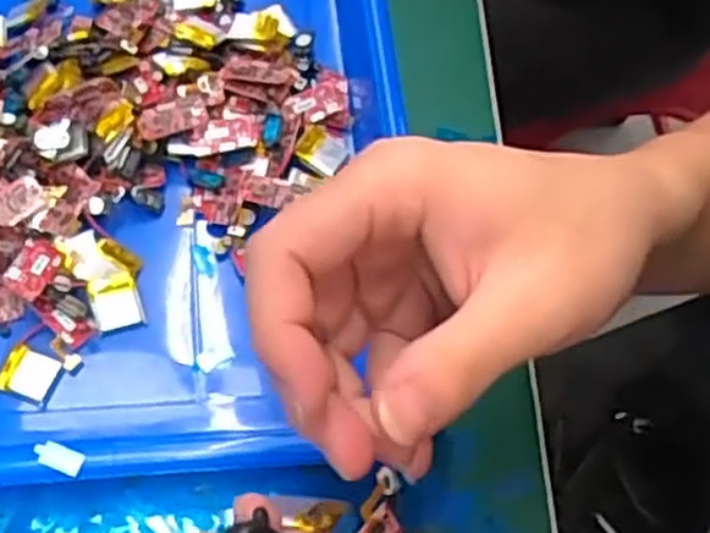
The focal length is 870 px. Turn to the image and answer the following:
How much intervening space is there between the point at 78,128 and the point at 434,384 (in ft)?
0.740

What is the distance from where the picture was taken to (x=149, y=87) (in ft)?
1.261

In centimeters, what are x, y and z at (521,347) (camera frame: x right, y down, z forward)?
(4.2, 2.1, 22.3)

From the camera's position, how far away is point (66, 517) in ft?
1.032

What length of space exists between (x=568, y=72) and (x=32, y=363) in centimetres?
53.1

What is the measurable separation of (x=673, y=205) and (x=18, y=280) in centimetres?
23.4

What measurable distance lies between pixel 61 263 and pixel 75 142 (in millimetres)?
57

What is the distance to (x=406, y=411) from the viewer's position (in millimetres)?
208

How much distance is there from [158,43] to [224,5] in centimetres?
4.2

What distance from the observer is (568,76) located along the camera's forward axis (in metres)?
0.731

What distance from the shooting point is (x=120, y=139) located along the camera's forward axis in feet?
1.218

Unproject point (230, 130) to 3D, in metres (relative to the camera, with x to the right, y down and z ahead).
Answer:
(-0.055, -0.059, 0.381)

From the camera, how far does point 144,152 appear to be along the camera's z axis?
37.8 centimetres

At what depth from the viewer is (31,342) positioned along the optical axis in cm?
34.5

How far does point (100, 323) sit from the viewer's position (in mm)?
346

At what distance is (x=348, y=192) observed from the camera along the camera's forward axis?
225mm

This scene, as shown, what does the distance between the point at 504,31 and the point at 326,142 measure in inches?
13.59

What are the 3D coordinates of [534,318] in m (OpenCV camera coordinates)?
(0.045, 0.014, 0.222)
